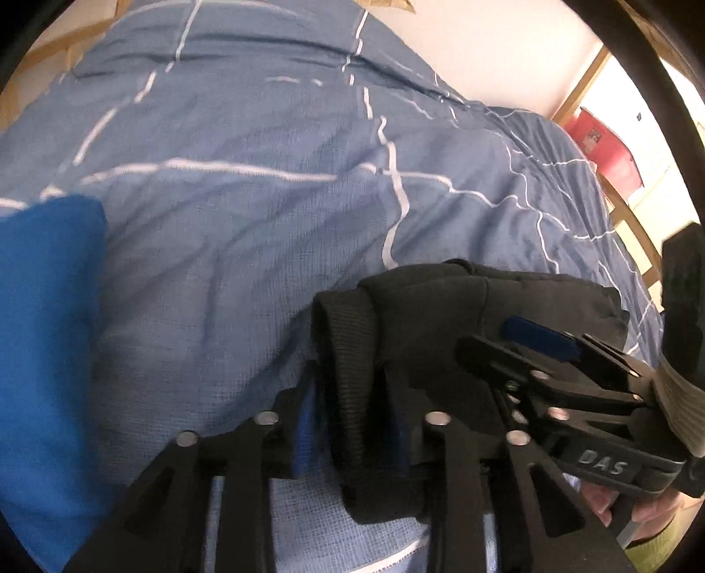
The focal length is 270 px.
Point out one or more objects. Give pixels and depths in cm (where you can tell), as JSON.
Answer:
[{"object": "pants", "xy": [353, 366], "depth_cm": 10.6}, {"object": "bright blue folded cloth", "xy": [44, 353]}, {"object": "red box", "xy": [604, 146]}]

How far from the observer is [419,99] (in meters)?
0.44

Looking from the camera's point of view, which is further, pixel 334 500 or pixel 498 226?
pixel 498 226

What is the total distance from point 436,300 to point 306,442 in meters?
0.10

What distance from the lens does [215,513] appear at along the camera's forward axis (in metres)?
0.09

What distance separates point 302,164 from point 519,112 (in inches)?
42.82

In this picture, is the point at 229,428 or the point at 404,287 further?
the point at 404,287

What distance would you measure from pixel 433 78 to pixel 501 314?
794 millimetres

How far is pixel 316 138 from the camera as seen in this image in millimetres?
215

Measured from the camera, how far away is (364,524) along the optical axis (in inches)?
3.54

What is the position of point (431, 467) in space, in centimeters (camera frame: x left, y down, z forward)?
(-2.3, 4.7, 6.3)

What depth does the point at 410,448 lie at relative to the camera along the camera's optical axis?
0.217 ft

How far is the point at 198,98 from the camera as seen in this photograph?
207mm

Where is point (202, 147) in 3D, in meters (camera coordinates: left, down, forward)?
(0.121, -0.124, 0.173)

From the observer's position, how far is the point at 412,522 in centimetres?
11.2

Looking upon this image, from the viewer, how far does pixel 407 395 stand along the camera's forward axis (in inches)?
3.56

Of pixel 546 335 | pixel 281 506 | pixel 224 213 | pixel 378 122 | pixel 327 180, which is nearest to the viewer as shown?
pixel 281 506

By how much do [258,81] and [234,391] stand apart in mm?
381
